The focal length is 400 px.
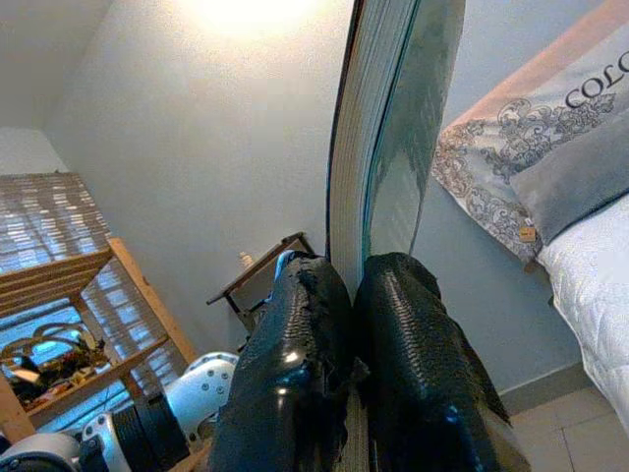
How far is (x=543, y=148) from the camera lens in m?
1.24

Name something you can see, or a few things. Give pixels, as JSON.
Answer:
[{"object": "wooden shelf", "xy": [70, 291]}]

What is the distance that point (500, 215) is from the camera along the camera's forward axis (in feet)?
4.12

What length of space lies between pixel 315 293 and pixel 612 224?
1.12m

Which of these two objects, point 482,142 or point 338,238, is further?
point 482,142

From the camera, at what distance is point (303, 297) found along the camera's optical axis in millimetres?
72

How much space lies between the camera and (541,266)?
119.6cm

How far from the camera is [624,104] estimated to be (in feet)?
3.67

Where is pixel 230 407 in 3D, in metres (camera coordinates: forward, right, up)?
(0.063, -0.013, -0.028)

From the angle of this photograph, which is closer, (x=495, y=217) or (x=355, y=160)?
(x=355, y=160)

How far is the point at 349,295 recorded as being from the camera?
83 mm

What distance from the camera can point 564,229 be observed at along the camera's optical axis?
3.750ft

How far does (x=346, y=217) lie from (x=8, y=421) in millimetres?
1296

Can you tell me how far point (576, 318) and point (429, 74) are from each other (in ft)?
2.96

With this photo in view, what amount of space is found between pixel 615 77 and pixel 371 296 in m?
1.44

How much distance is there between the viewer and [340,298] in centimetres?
7.7

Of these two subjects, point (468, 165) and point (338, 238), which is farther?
point (468, 165)

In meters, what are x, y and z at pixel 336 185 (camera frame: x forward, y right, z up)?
(0.082, 0.004, 0.010)
